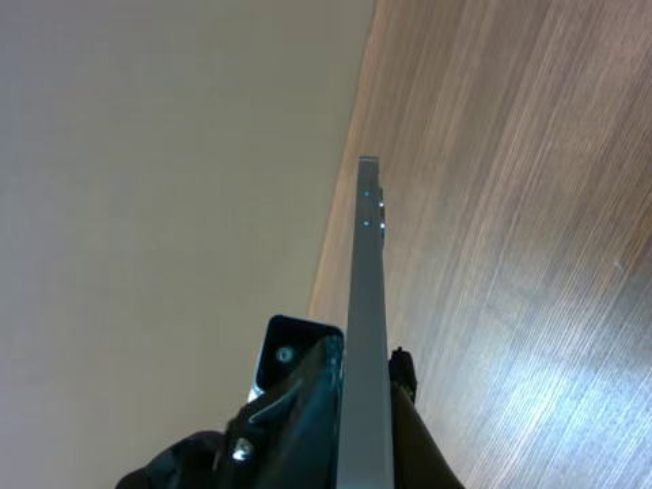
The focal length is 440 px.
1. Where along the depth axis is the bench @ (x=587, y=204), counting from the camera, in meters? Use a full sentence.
The bench @ (x=587, y=204) sits 0.350 m from the camera.
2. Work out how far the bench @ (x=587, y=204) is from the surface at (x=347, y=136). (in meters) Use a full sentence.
The straight-line distance between the bench @ (x=587, y=204) and the surface at (x=347, y=136) is 0.343 m.
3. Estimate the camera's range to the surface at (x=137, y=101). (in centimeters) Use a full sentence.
The surface at (x=137, y=101) sits 45.3 cm from the camera.
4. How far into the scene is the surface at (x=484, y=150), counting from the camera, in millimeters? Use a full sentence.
Looking through the camera, the surface at (x=484, y=150) is about 429 mm away.
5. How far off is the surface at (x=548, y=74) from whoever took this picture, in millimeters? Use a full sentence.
The surface at (x=548, y=74) is at a depth of 368 mm.
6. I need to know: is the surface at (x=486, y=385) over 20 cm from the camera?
yep
